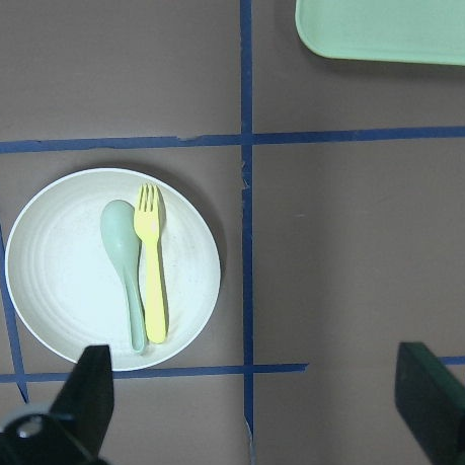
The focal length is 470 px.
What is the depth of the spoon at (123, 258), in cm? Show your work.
Actual size ≈ 15.1 cm
Endpoints: (113, 201), (141, 351)
Size in pixels = √((141 - 113)² + (351 - 201)²) = 153 px
Depth = focal length × actual size / size in pixels = 470 × 15.1 / 153 = 46.4 cm
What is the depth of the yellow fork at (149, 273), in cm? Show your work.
Actual size ≈ 15.5 cm
Endpoints: (145, 184), (153, 341)
Size in pixels = √((153 - 145)² + (341 - 184)²) = 157 px
Depth = focal length × actual size / size in pixels = 470 × 15.5 / 157 = 46.4 cm
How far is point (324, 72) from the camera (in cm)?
42.3
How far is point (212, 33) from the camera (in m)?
0.413
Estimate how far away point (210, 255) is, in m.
0.455
